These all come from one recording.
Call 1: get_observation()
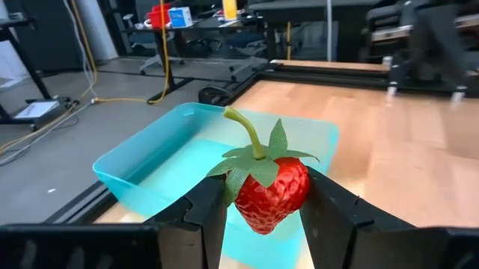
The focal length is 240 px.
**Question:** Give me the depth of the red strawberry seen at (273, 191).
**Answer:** 0.08m

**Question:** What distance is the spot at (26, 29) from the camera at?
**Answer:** 2.93m

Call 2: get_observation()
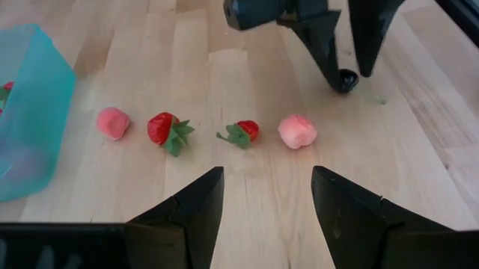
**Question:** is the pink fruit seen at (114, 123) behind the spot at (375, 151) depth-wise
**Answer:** Yes

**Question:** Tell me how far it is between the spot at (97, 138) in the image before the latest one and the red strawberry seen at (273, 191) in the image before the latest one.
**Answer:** 2.54m

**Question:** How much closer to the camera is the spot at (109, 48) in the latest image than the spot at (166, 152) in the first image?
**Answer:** 0.05m

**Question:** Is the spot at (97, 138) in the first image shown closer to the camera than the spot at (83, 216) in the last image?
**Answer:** No

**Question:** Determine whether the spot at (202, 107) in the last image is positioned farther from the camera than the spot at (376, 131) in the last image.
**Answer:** Yes

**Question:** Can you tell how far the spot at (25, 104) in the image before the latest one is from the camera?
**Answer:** 2.96m

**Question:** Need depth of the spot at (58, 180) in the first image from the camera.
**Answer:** 1.77m

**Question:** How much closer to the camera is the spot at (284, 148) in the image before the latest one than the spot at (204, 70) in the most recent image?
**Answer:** 0.19m

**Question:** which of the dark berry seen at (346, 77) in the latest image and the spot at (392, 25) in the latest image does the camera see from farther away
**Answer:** The spot at (392, 25) in the latest image

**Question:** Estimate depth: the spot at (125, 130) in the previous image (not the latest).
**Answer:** 2.30m

